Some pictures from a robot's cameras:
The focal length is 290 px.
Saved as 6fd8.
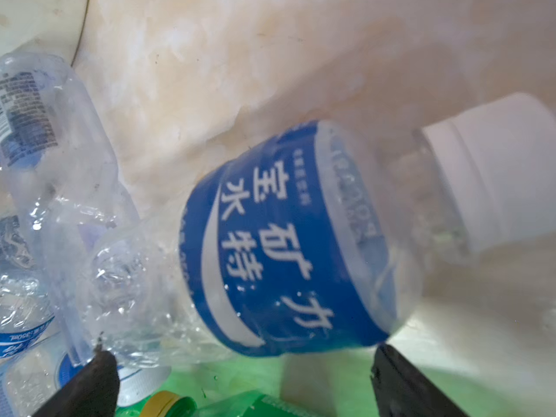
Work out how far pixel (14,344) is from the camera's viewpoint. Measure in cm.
Pixel (14,344) sits 19.2 centimeters from the camera.
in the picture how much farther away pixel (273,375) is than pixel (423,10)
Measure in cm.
How much farther pixel (273,375) is than pixel (423,10) from the camera: 5.8 centimeters.
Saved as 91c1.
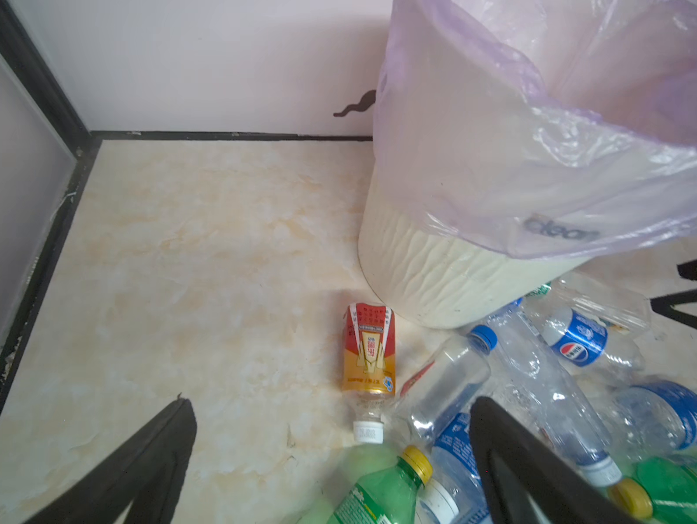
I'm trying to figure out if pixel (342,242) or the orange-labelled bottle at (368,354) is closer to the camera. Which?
Of pixel (342,242) and the orange-labelled bottle at (368,354), nearest the camera position is the orange-labelled bottle at (368,354).
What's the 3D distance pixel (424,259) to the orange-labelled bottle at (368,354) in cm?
The distance from pixel (424,259) to the orange-labelled bottle at (368,354) is 11.3 centimeters.
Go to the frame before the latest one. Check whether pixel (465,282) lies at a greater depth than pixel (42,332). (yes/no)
no
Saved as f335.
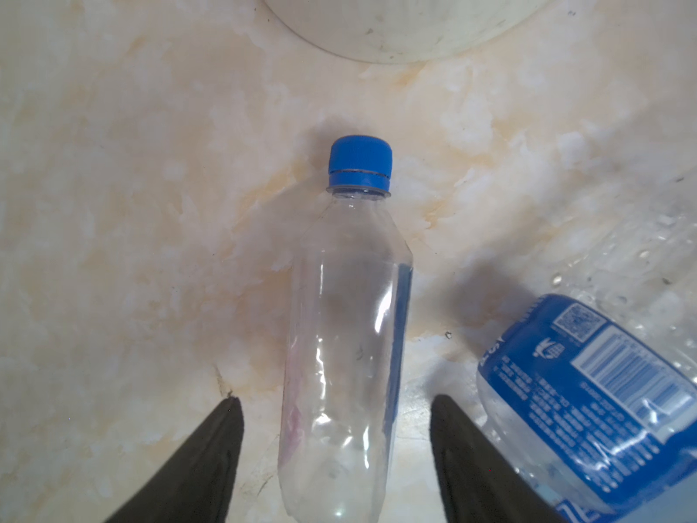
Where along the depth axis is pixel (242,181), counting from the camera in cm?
The range from the camera to pixel (242,181) is 17.8 centimeters.
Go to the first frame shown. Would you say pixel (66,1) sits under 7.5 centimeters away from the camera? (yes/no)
no
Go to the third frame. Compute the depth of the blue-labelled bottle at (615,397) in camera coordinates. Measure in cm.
The z-distance from the camera to the blue-labelled bottle at (615,397) is 10.1 centimeters.
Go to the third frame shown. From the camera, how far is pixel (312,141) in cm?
Pixel (312,141) has a depth from the camera of 17.1 centimeters.
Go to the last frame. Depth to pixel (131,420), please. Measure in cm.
Measured from the camera, pixel (131,420) is 20.0 centimeters away.
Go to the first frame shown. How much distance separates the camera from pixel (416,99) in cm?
From the lens, pixel (416,99) is about 10.6 centimeters away.
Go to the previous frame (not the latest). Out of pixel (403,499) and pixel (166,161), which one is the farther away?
Out of pixel (403,499) and pixel (166,161), the one further from the camera is pixel (166,161).
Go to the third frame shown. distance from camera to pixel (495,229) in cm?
Seen from the camera, pixel (495,229) lies at a depth of 16.1 centimeters.
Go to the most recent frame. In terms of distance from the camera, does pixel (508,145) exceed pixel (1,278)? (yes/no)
no
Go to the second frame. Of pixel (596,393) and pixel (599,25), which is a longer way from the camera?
Of pixel (596,393) and pixel (599,25), the more remote from the camera is pixel (596,393).
